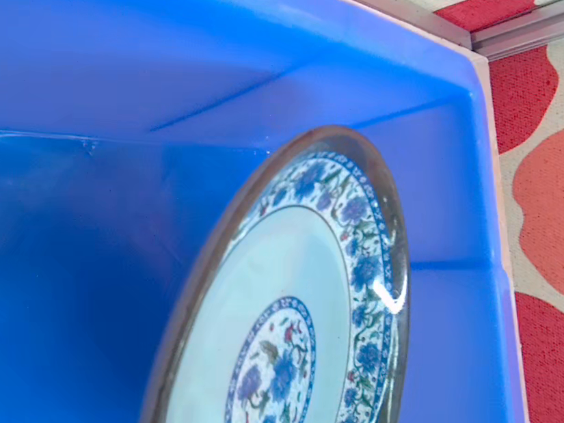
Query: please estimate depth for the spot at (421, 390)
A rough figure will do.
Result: Estimated at 22 centimeters.
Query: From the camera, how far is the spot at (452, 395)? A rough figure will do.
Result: It's 21 centimeters away.
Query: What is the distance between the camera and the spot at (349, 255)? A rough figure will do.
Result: Its depth is about 17 centimeters.
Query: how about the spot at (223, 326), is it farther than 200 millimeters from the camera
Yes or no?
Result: No.
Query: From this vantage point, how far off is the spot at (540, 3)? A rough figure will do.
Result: Roughly 61 centimeters.
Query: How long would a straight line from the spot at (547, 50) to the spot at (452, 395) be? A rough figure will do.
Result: That's roughly 53 centimeters.
